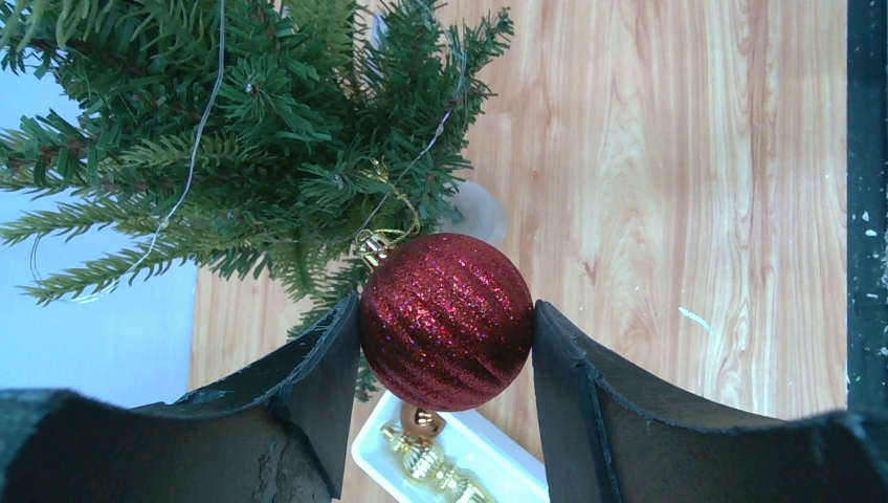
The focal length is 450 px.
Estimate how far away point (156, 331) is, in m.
0.551
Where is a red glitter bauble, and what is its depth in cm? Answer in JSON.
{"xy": [445, 299], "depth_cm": 13.0}
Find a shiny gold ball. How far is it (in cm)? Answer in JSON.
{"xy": [423, 423], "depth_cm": 43.5}
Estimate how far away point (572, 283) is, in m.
0.441
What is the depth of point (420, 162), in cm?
18.0
